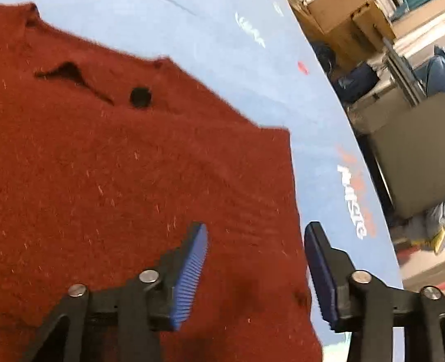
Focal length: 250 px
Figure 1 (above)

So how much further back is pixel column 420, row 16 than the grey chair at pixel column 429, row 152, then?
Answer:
0.415 m
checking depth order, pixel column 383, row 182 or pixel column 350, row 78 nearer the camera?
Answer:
Pixel column 383, row 182
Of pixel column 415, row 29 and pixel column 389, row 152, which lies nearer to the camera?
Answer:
Pixel column 389, row 152
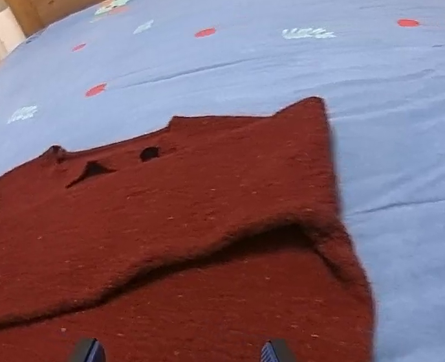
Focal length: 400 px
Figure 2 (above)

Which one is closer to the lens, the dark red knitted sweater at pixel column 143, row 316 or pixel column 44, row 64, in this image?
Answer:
The dark red knitted sweater at pixel column 143, row 316
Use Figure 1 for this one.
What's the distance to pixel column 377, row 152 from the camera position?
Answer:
0.943 m
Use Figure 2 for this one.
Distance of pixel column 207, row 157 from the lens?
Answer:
0.376 m
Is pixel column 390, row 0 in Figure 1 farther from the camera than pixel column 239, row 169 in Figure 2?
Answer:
Yes
